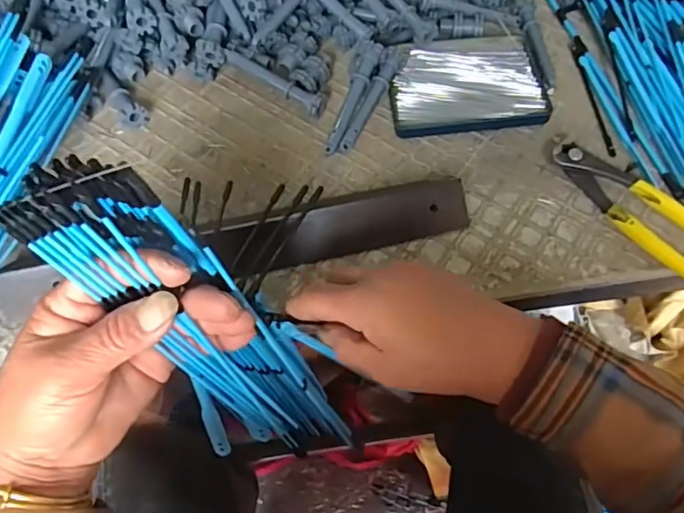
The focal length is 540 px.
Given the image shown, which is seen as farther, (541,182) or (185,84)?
(185,84)

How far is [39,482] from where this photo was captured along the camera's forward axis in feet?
0.876

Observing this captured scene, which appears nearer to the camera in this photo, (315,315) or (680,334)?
(315,315)

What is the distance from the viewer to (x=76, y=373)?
24.7cm

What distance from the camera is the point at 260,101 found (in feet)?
1.498

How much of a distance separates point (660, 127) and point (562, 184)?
0.094 meters

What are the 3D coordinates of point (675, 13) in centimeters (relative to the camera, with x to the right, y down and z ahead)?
(27.6, -20.1, 43.1)

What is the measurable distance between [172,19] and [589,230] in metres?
0.370

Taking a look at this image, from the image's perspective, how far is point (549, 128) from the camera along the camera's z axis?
1.413 feet

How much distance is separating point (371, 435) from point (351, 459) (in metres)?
0.063

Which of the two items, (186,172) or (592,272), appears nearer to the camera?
(592,272)

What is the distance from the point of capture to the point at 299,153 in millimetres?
429

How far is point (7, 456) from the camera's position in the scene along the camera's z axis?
255mm

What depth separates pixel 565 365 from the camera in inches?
10.07

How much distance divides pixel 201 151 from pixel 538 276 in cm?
27.3

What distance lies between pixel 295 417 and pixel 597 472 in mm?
193

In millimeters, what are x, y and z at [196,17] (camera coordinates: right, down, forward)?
(-121, -199, 456)

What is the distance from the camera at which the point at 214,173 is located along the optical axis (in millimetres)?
423

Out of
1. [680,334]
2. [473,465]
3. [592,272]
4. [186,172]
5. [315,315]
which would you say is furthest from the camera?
[680,334]

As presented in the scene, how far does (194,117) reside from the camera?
449 mm

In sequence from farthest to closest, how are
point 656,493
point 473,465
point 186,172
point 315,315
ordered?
point 473,465
point 186,172
point 315,315
point 656,493

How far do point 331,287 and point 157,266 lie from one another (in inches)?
3.77

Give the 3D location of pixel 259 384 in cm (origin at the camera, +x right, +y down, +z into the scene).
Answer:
(-5.3, 8.3, 35.7)
